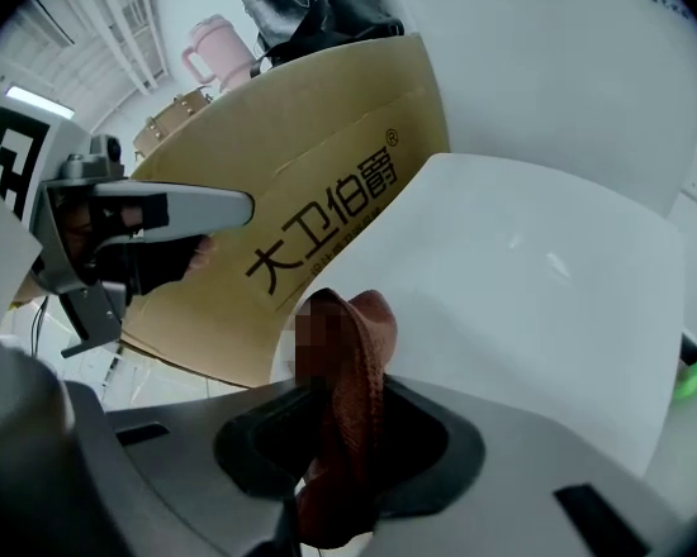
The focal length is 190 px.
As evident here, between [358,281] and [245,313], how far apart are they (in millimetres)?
218

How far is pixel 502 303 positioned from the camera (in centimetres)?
13.0

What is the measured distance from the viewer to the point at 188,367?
0.279m

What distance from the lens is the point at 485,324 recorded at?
0.130 meters

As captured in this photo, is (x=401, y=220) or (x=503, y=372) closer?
(x=503, y=372)

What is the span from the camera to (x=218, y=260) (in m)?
0.247

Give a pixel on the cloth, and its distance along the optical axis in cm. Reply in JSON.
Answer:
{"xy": [351, 343], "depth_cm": 9.6}

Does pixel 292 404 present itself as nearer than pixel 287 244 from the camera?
Yes

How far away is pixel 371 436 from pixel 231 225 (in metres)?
0.153

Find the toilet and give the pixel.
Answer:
(544, 293)

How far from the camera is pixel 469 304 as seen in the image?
145mm

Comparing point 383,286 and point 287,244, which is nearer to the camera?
point 383,286

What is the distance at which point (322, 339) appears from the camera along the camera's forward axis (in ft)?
0.348

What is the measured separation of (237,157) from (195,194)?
0.519 ft

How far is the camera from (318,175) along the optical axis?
27.7cm

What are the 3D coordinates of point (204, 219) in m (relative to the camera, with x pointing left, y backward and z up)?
(0.091, -0.103, 0.037)

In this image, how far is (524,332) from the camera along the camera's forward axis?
111 millimetres

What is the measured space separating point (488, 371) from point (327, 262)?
0.300 meters

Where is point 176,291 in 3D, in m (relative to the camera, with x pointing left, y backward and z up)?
(0.250, -0.226, -0.019)
